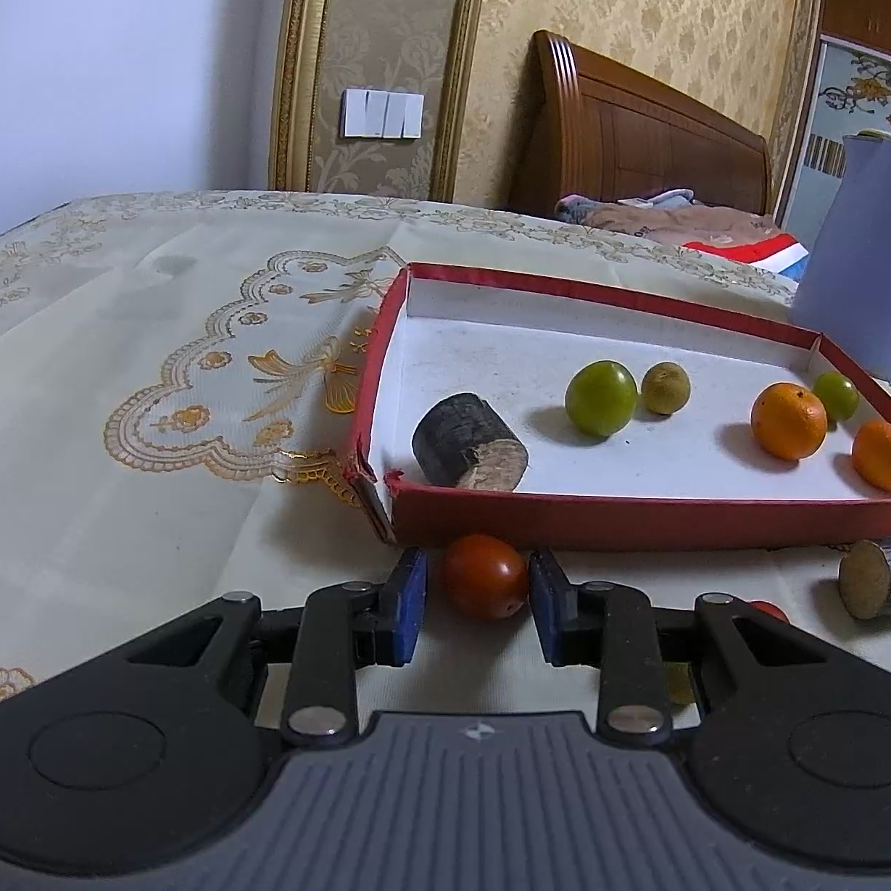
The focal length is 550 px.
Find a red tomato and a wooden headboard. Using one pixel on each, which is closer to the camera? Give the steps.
Red tomato: pixel (485, 576), depth ≈ 14.2 cm
Wooden headboard: pixel (643, 138), depth ≈ 135.5 cm
Comparison: 14.2 < 135.5
Answer: red tomato
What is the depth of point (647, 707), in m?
0.062
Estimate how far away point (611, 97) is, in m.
1.206
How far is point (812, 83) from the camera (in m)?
2.526
